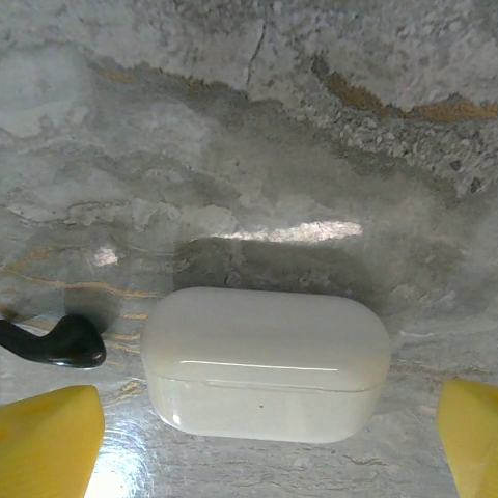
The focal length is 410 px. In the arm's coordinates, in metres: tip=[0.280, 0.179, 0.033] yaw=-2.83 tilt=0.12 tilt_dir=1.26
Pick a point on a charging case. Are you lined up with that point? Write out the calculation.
Charging case: pixel (265, 363)
Where the gripper would land: (270, 400)
Gap right in the image: about -0.001 m
Gap up in the image: about 0.012 m
Image right, in the arm's axes = (cos(yaw), sin(yaw)) = (cos(-2.83), sin(-2.83)) = (-0.952, -0.307)
Image up, in the arm's axes = (-sin(yaw), cos(yaw)) = (0.307, -0.952)
Move = gap right * image right + gap up * image up = -0.001 * (-0.952, -0.307) + 0.012 * (0.307, -0.952) = (0.005, -0.011) m
New position = tip + move = (0.280, 0.179) + (0.005, -0.011) = (0.285, 0.168) m
Distance to move = sqrt(0.005^2 + (-0.011)^2) = 0.012 m
Lined up (within 0.02 m)? 0.012 < 0.02, so yes
